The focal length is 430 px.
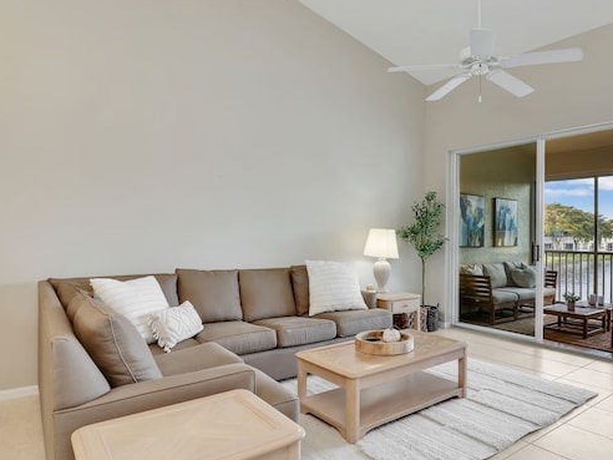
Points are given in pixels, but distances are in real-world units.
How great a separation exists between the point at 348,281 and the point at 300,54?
2551 millimetres

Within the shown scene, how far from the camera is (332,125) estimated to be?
5040 mm

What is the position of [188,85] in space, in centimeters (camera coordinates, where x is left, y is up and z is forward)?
(109, 135, 416)

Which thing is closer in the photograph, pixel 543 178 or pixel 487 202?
pixel 543 178

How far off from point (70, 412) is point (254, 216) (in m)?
3.02

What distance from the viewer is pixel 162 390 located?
72.2 inches

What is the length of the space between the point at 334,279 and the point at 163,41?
106 inches

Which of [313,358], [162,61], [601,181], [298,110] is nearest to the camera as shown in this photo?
[313,358]

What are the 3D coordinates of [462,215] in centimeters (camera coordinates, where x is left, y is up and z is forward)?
(-208, 20, 556)

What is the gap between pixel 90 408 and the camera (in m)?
1.68

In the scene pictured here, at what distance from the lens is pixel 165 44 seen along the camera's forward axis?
13.3ft

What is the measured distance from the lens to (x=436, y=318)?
5334 millimetres

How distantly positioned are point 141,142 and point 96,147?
1.17 feet

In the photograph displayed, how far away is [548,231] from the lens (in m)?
6.45

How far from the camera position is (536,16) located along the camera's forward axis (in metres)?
4.04

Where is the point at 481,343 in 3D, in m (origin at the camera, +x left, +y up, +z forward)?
(-1.99, -1.29, 4.74)

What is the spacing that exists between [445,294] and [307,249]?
6.82 ft

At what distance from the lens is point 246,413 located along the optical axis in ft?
5.37

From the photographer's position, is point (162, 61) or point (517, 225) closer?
point (162, 61)

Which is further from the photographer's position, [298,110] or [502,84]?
[298,110]

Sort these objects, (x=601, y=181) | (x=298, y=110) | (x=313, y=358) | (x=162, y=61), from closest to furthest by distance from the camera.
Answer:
1. (x=313, y=358)
2. (x=162, y=61)
3. (x=298, y=110)
4. (x=601, y=181)

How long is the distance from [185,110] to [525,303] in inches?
173

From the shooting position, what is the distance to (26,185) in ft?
11.6
